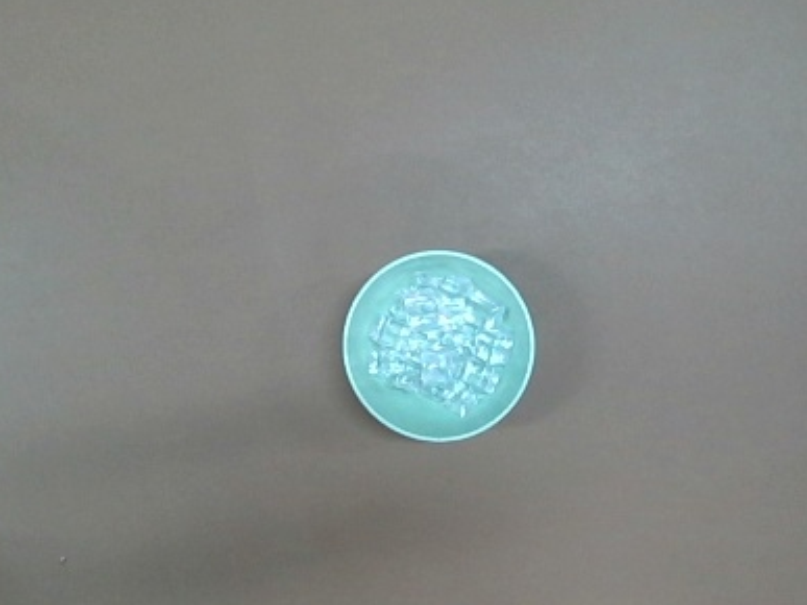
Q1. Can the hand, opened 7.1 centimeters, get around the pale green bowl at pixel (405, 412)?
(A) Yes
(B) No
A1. (B)

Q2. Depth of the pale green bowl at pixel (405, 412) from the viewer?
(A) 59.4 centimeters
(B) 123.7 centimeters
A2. (A)

